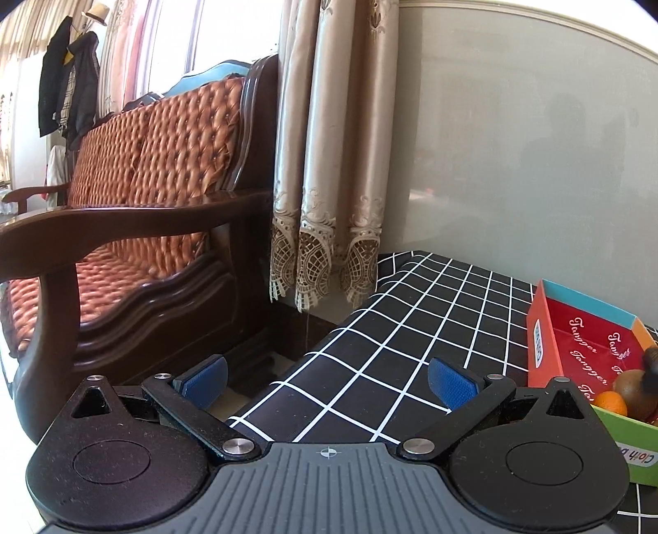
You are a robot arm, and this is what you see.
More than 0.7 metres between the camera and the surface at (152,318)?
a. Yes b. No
b
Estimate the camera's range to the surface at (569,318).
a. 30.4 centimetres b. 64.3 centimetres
a
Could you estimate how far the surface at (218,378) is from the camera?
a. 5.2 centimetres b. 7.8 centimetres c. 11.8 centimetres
c
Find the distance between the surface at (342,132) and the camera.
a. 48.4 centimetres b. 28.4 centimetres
a
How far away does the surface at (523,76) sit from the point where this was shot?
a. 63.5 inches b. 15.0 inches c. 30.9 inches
b
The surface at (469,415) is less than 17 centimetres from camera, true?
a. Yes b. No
a
